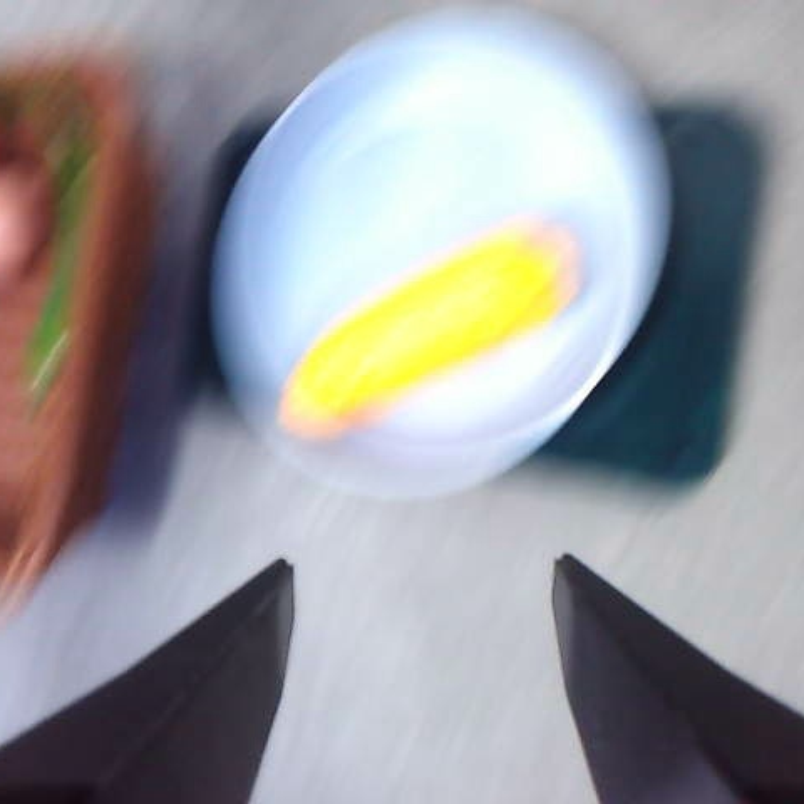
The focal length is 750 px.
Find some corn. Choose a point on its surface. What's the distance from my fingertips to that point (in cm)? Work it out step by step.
Where the fingertips would meet: at (428, 581), depth ≈ 12.3 cm
Corn: at (429, 324), depth ≈ 28.3 cm
Ahead = object depth − fingertip depth = 28.3 − 12.3 = 16.0 cm
Right of the fingertips ≈ 0.2 cm
Down from the fingertips ≈ -5.8 cm
Total distance = √(ahead² + right² + down²) = √(16.0² + 0.2² + (-5.8)²) = 17.0 cm
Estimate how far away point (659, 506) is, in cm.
28.8
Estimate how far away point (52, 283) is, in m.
0.402
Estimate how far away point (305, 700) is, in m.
0.345
